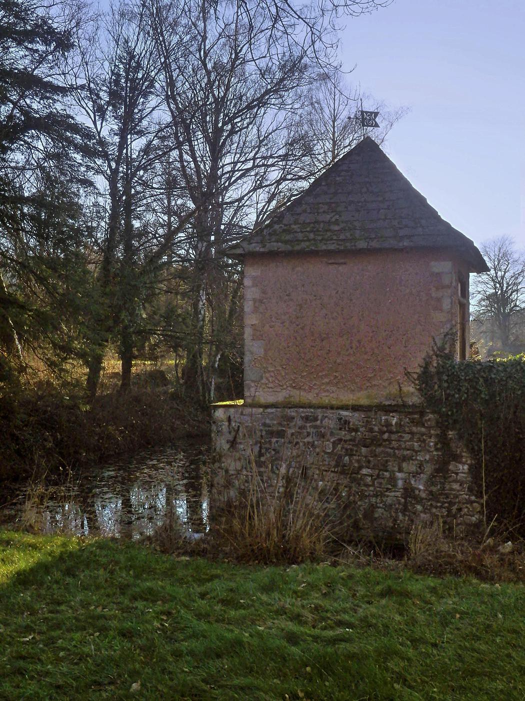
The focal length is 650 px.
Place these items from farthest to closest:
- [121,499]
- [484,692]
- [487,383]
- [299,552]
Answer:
[121,499], [487,383], [299,552], [484,692]

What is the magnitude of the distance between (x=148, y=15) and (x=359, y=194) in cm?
1060

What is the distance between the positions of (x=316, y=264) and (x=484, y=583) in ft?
18.4

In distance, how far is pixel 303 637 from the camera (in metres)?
4.42

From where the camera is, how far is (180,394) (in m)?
21.3

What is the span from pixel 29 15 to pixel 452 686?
1299 centimetres

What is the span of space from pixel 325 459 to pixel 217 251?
10055mm

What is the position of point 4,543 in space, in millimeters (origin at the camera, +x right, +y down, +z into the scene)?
(-2905, 2168, 7359)

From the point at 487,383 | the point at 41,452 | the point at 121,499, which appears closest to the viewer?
the point at 487,383

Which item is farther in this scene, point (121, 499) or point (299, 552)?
point (121, 499)

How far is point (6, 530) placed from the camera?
844 centimetres

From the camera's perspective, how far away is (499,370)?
8734mm

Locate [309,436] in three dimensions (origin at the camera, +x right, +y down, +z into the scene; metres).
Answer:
(0.69, 1.26, 9.63)

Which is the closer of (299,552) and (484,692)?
(484,692)

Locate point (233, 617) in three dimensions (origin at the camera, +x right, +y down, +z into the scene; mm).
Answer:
(-218, 1985, 4867)

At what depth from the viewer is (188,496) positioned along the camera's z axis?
41.0ft

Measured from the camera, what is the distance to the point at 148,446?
1841cm

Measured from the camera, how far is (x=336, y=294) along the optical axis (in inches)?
393

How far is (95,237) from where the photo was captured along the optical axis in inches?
531

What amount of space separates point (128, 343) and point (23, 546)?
10.1 meters

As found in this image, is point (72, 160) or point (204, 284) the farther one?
point (204, 284)

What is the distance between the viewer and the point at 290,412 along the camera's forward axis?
9.72 metres

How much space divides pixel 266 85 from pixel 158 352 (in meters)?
7.71
